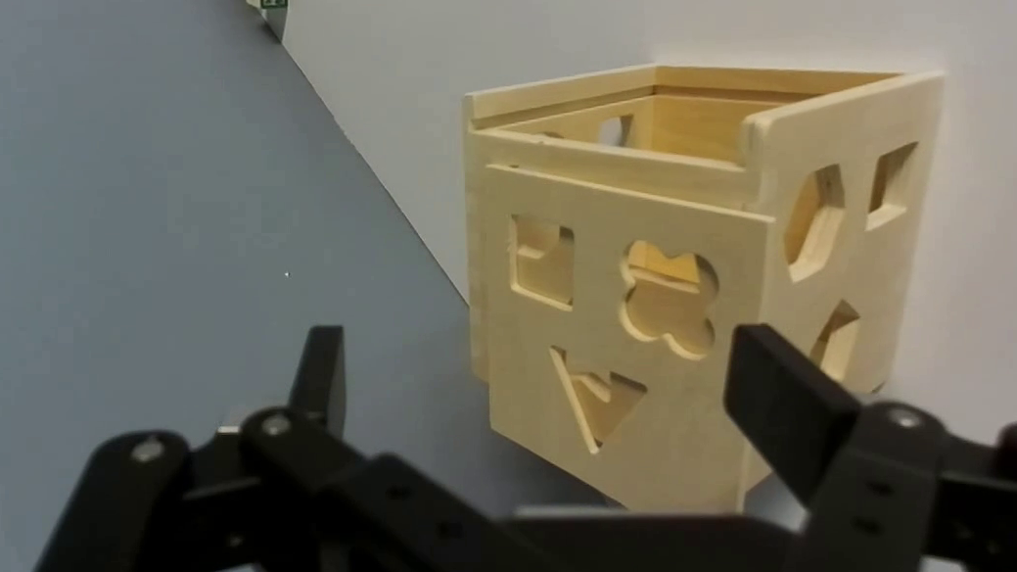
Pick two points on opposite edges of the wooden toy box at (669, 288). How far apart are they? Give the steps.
Actual size: about 19.0 cm
Opposite edges: (470, 283), (903, 295)
Apparent size = sqrt((903 - 470)^2 + (295 - 283)^2) = 433 px
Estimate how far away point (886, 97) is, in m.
0.27
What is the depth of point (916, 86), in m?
0.28
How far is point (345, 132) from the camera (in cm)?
69.4
